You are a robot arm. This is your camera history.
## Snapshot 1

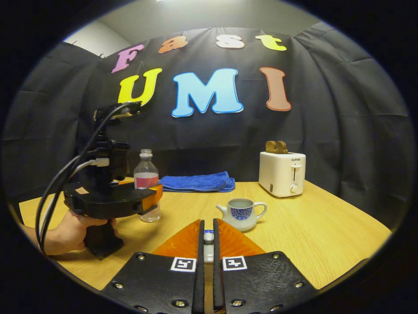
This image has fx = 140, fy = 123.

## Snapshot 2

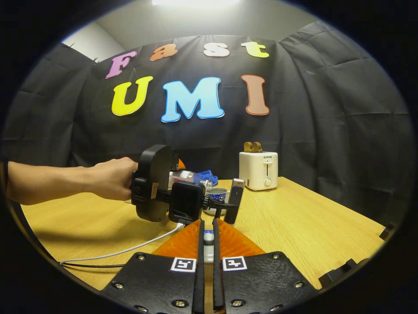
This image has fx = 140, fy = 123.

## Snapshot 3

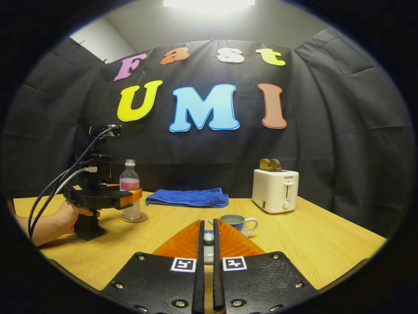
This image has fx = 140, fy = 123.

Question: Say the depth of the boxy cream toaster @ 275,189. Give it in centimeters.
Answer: About 41.2 cm from the camera.

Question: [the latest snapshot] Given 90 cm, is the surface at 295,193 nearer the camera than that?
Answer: Yes.

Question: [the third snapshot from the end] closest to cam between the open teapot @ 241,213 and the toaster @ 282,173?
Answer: That's the open teapot.

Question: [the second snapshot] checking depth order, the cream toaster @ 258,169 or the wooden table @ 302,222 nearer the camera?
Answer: Going with the wooden table.

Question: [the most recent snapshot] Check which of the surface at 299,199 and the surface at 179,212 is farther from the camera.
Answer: The surface at 299,199.

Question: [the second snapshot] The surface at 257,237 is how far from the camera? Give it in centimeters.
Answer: Maybe 21.6 cm.

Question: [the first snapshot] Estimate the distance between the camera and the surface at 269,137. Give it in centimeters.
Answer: 63.6 cm or so.

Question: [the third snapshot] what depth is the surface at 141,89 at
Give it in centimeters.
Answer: Roughly 70.4 cm.

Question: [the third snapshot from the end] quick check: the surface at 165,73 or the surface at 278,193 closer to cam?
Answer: The surface at 278,193.

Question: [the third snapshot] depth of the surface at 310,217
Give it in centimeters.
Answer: 33.9 cm.

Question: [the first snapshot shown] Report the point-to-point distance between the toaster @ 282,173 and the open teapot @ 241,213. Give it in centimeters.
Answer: Close to 24.4 cm.

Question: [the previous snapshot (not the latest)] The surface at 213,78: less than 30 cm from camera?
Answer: No.

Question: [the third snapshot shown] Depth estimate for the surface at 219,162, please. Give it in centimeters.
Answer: Maybe 66.5 cm.

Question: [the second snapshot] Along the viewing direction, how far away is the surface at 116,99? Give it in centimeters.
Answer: Estimated at 69.7 cm.

